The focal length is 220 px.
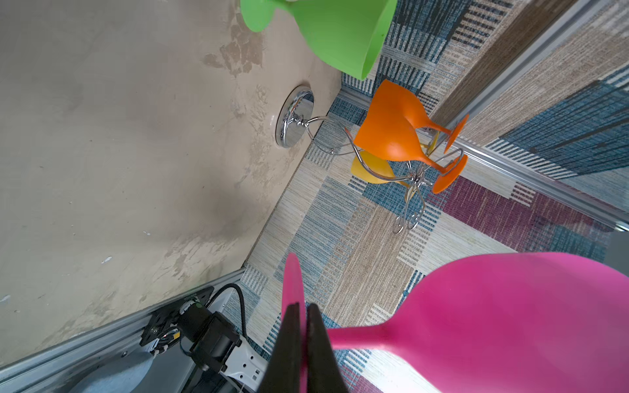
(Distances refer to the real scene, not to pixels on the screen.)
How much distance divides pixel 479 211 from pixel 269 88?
75.6cm

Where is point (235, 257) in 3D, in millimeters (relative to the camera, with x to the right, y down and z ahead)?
(-210, 192, 677)

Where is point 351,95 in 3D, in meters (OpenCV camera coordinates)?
(0.183, -0.344, 0.848)

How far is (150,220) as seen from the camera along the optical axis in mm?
305

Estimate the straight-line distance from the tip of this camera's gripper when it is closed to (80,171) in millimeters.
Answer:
243

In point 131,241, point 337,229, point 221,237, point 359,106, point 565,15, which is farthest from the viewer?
point 359,106

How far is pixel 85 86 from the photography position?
0.584 ft

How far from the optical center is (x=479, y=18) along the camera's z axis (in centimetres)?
42.7

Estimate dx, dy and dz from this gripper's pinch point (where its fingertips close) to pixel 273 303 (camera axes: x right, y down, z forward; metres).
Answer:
(-0.112, 0.329, 0.700)

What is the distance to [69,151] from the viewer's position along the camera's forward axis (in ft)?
0.619

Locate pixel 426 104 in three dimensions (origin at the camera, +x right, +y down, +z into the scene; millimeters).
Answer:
(394, -259, 705)

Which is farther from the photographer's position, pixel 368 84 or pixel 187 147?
pixel 368 84

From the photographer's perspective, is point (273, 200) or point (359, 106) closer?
point (273, 200)

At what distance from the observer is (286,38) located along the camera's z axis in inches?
15.05

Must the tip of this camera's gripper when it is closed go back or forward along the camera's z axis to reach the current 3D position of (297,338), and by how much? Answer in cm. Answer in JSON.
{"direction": "back", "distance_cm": 2.2}

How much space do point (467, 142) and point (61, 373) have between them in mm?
1052

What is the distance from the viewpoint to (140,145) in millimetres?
242

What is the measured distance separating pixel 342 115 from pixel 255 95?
55.2cm

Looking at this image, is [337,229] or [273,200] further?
[337,229]

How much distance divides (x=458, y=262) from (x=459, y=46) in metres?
0.568

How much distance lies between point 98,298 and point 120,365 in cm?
15.7

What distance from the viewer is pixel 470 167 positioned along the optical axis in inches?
29.75

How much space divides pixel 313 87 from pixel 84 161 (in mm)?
503

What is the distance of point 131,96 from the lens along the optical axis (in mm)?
211

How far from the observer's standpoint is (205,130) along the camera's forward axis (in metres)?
0.317

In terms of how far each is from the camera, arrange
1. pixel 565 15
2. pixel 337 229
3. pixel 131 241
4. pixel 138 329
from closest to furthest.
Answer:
pixel 131 241, pixel 565 15, pixel 138 329, pixel 337 229

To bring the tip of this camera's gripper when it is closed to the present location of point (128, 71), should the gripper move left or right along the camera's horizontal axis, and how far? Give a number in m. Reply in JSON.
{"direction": "left", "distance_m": 0.159}
